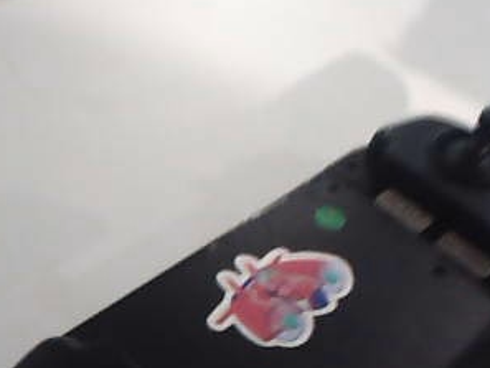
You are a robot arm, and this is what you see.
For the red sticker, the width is 1.4 inches.
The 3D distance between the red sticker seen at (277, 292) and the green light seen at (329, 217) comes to 1.5 inches.
